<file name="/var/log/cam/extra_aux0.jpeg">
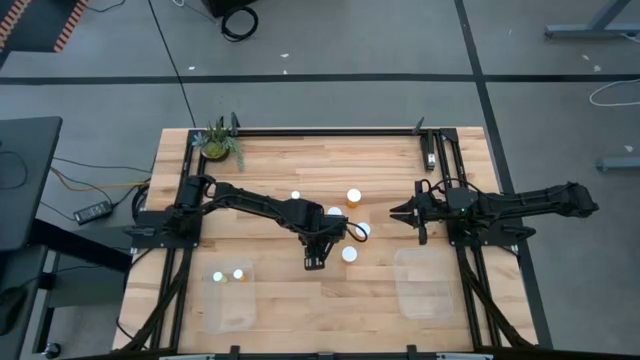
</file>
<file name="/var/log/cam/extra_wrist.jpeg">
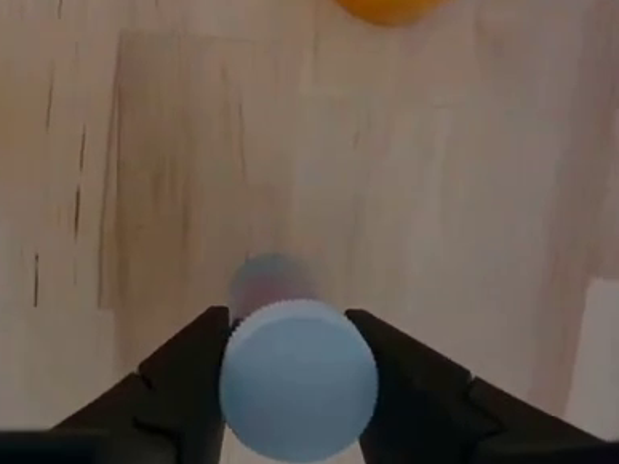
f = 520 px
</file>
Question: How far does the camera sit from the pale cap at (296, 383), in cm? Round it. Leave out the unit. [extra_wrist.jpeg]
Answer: 8

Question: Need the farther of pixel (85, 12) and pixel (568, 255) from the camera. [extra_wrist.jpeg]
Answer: pixel (568, 255)

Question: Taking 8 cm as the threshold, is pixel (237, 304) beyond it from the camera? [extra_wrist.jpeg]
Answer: yes

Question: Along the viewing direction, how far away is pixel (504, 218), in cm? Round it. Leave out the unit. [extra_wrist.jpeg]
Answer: 16

